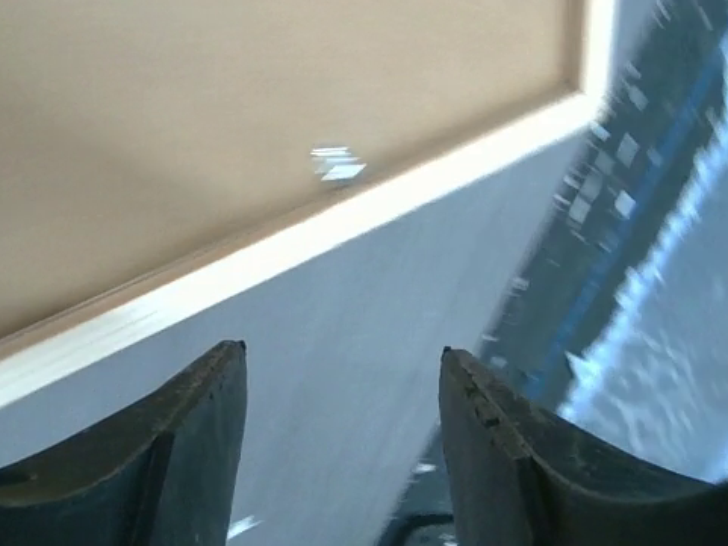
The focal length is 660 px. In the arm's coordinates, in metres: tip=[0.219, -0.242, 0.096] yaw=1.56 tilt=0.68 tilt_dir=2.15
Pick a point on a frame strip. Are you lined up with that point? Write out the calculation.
Frame strip: pixel (209, 280)
Spot straight below the gripper: (197, 224)
Offset right in the image ≈ 0.000 m
Offset up in the image ≈ -0.018 m
Image right, in the arm's axes = (cos(yaw), sin(yaw)) = (cos(1.56), sin(1.56)) = (0.011, 1.000)
Image up, in the arm's axes = (-sin(yaw), cos(yaw)) = (-1.000, 0.011)
Move = offset right × image right + offset up × image up = 0.000 × (0.011, 1.000) + (-0.018) × (-1.000, 0.011) = (0.018, 0.000) m
New position = tip + move = (0.219, -0.242) + (0.018, 0.000) = (0.237, -0.242) m
Distance to move = √(0.018² + 0.000²) = 0.018 m
Lined up (within 0.02 m)? 0.018 < 0.02, so yes
